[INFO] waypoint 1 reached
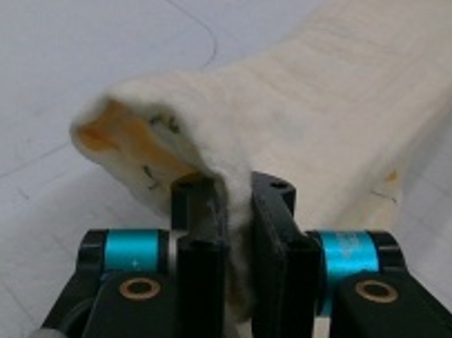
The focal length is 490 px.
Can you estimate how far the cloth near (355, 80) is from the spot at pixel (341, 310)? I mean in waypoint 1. 159 mm
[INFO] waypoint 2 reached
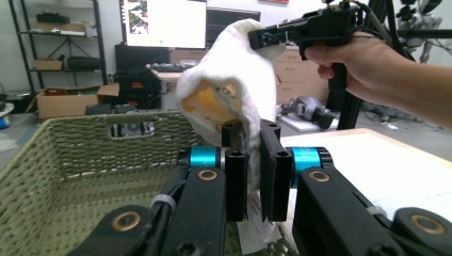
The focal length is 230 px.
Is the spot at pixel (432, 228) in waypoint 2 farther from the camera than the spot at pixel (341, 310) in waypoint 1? no
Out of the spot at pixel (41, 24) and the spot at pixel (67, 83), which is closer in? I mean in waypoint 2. the spot at pixel (41, 24)
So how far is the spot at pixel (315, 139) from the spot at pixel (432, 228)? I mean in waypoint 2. 673 mm
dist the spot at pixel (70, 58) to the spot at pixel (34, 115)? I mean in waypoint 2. 741 mm
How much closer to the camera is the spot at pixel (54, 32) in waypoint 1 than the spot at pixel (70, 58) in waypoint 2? 2406 mm
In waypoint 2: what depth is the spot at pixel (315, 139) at 688 mm
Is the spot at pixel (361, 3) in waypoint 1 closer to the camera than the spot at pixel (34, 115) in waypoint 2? yes
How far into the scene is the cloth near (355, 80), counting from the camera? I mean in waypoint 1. 215 mm
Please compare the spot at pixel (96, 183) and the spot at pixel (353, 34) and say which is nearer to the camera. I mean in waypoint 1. the spot at pixel (96, 183)
